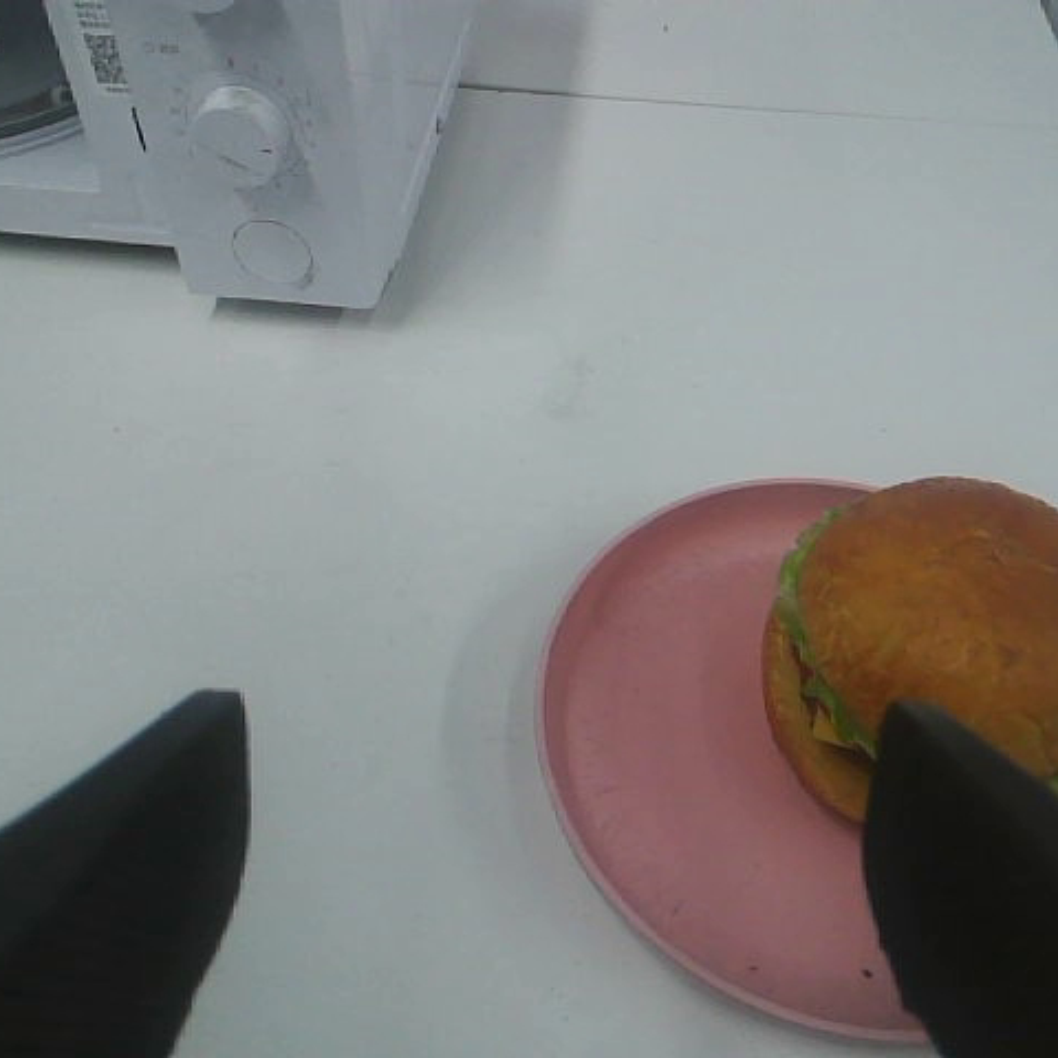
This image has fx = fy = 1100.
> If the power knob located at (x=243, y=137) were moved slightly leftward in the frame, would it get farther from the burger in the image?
yes
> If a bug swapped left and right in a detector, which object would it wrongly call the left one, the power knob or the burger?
the burger
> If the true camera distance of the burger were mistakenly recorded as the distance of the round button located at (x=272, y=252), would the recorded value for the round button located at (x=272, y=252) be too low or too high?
too low
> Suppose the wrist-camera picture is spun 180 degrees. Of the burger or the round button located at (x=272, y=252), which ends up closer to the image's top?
the burger
